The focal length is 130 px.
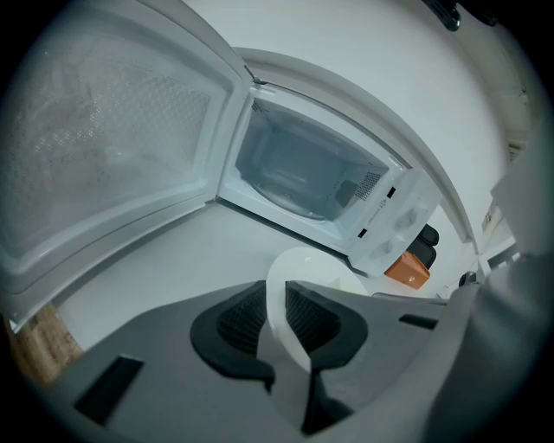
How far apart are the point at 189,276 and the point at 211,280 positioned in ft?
0.089

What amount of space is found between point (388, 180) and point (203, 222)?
35.4 centimetres

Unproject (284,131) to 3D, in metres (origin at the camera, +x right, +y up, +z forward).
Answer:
(0.026, 0.306, 0.404)

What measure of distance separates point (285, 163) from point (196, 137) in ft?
1.207

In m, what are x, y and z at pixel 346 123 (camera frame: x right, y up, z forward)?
(0.118, 0.164, 0.176)

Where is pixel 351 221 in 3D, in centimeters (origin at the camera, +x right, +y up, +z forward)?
(16.5, -0.5, 26.9)

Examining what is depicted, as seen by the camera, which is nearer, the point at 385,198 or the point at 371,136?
the point at 371,136

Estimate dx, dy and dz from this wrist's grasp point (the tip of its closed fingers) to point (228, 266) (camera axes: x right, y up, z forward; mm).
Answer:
(-74, -9, 56)

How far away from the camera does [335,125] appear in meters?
0.181

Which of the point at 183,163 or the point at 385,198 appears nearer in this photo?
the point at 183,163

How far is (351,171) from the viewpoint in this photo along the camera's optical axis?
35.6 cm

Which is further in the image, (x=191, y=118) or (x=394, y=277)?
(x=394, y=277)

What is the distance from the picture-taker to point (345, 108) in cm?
16.3

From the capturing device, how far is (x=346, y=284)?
0.508 ft

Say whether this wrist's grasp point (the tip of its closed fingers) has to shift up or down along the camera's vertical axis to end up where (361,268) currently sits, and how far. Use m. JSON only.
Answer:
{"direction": "down", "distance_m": 0.058}

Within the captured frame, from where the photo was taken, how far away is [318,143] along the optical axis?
0.382 metres

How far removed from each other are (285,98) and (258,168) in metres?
0.301

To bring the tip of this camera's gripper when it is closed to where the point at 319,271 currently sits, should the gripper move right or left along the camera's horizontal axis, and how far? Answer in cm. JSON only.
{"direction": "right", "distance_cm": 5.0}

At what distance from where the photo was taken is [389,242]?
0.706ft

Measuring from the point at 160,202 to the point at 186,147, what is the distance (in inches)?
3.16

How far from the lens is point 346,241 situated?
0.272m

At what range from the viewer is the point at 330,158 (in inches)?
16.97

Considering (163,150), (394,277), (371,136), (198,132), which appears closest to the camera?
(163,150)

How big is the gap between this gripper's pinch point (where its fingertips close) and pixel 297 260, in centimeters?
5.0

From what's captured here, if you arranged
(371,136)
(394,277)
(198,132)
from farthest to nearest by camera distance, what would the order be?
(394,277) → (371,136) → (198,132)

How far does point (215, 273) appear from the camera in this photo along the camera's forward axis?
14.8 centimetres

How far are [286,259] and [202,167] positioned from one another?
7.45 inches
